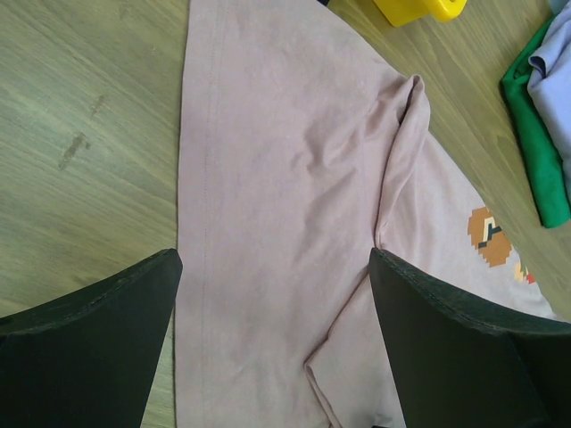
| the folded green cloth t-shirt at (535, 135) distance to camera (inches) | 17 |
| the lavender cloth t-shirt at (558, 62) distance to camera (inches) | 16 |
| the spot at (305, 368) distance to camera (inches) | 12 |
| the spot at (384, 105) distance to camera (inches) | 13 |
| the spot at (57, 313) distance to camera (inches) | 3 |
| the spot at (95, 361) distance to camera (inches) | 3 |
